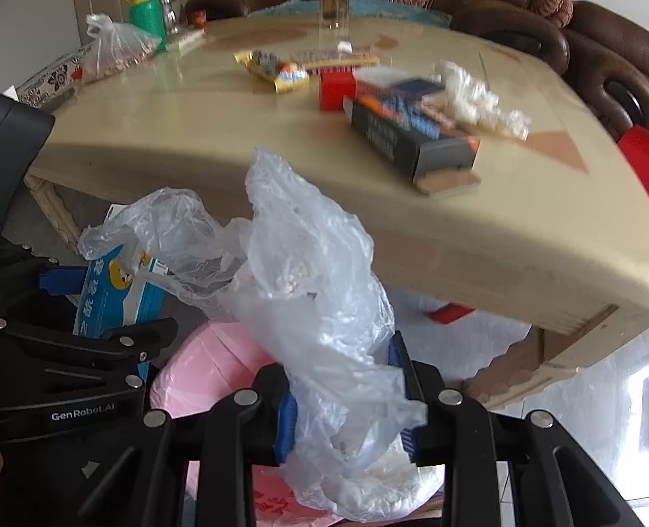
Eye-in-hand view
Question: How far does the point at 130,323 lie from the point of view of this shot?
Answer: 0.134m

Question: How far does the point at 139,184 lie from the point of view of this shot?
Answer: 0.260m

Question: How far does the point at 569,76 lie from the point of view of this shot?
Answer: 0.799m

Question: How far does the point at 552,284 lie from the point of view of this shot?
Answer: 0.174m

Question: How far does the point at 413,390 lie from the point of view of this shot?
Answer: 0.080m

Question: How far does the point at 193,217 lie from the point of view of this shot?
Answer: 0.118m

